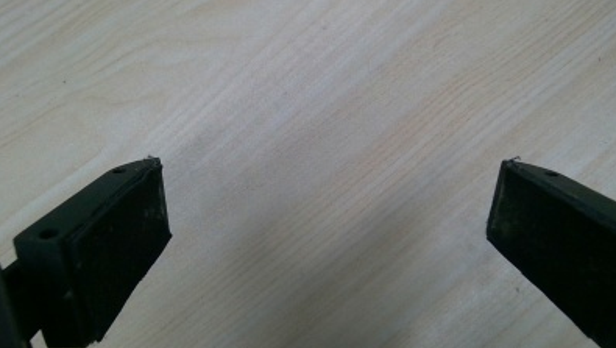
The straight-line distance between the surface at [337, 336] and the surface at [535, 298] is 72 millimetres.
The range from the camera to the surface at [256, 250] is 128 millimetres.
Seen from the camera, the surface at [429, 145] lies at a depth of 133 millimetres.
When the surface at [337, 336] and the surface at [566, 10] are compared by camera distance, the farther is the surface at [566, 10].
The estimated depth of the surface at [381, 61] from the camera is 140 millimetres.
